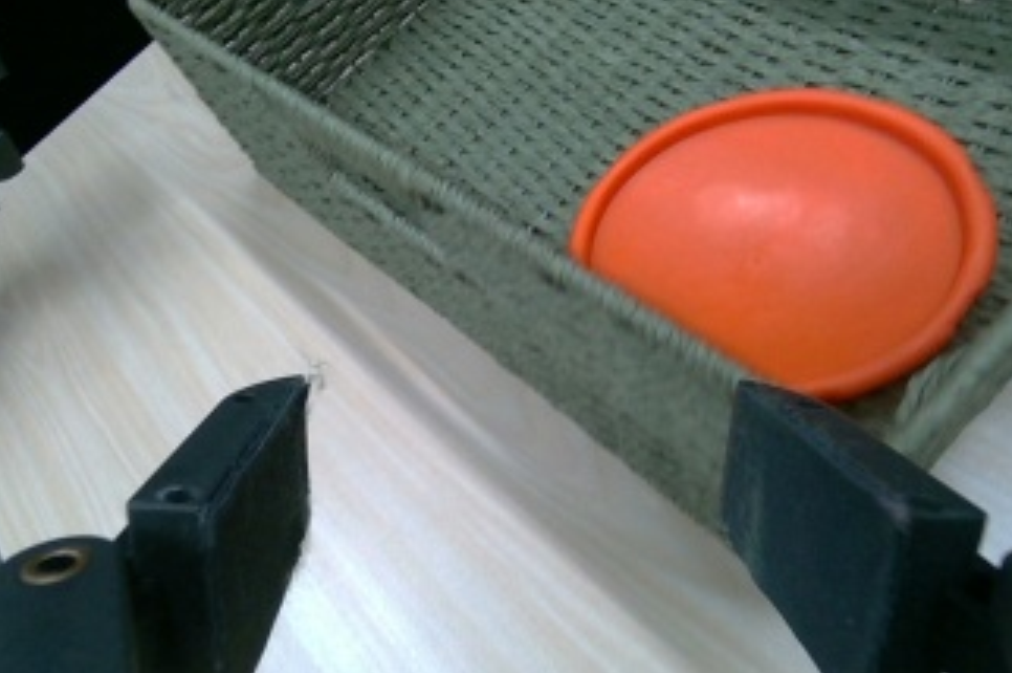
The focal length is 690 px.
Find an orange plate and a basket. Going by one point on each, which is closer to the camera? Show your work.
Orange plate: at (790, 221), depth: about 26.6 cm
Basket: at (438, 114), depth: about 39.2 cm
Comparison: 26.6 < 39.2
Closer to the camera: orange plate
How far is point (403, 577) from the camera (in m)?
0.278
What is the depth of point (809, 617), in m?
0.081
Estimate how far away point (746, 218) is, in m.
0.274
